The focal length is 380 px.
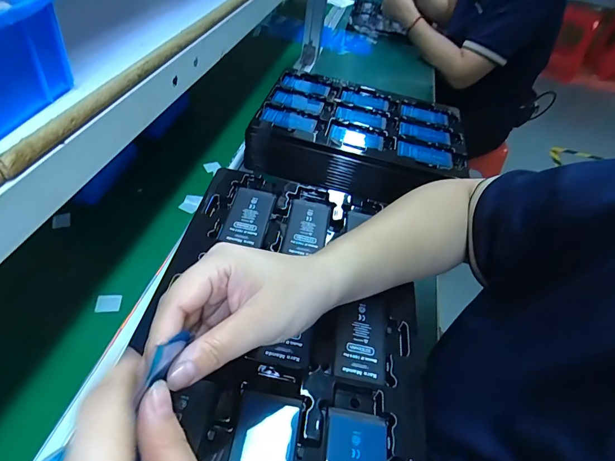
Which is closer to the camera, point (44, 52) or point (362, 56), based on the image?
point (44, 52)

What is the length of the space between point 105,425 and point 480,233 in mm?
296

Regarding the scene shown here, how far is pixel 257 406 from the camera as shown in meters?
0.28

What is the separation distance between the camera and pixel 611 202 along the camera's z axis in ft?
0.70

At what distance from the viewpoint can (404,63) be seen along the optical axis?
1.02 metres

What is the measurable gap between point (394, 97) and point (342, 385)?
0.54 meters

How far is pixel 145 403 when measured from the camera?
166 millimetres

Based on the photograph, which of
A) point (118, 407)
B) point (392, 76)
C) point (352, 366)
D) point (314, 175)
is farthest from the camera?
point (392, 76)

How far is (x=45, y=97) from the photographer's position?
0.24m

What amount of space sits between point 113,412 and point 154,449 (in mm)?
28

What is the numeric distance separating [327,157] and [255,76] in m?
0.62

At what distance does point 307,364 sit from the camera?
11.79 inches

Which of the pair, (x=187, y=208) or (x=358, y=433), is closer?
(x=358, y=433)

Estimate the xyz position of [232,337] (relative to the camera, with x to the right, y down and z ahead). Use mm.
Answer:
(-42, 60, 209)

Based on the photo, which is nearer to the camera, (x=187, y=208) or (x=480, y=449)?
(x=480, y=449)

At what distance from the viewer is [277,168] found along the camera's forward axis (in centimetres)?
58.2

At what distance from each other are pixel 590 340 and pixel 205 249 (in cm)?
29.2

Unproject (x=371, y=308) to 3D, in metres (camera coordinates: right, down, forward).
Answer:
(0.058, 0.071, 0.342)

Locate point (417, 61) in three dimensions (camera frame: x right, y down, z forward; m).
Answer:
(0.298, -0.458, 1.021)

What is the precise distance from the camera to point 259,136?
55.3 cm

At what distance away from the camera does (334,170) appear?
0.56 meters

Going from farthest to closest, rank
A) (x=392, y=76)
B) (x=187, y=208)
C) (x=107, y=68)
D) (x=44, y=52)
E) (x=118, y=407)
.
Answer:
(x=392, y=76)
(x=107, y=68)
(x=187, y=208)
(x=44, y=52)
(x=118, y=407)

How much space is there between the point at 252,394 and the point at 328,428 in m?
0.06
